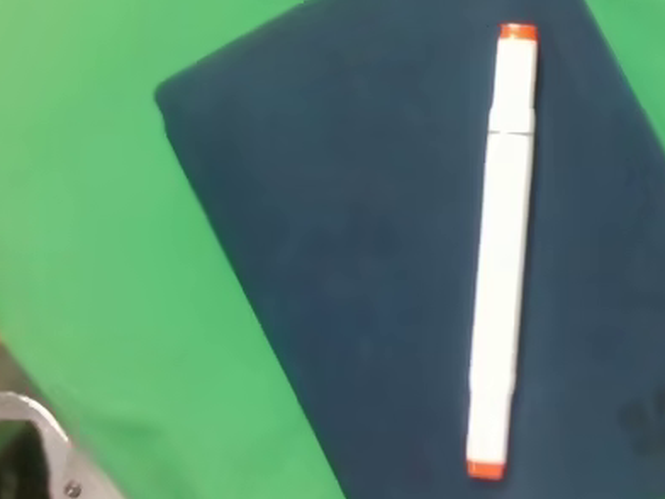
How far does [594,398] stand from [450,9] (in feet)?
0.493

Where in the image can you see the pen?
(502, 250)

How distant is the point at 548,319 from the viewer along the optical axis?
0.369m

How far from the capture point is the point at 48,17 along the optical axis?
41.0 cm

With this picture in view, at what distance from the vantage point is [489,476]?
14.53 inches

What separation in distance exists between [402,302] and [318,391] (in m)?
0.046

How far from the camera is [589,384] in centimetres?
36.5

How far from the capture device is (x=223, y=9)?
0.397 meters

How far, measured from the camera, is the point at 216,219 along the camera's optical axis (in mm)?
398

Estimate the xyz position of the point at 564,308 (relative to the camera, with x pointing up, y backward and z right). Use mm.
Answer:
(-21, -368, 83)

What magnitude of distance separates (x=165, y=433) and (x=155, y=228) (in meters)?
0.078

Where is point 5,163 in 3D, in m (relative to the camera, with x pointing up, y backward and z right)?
(0.034, -0.416, -0.127)

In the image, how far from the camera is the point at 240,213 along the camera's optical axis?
39.6 centimetres

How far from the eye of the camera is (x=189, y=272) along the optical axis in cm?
40.3
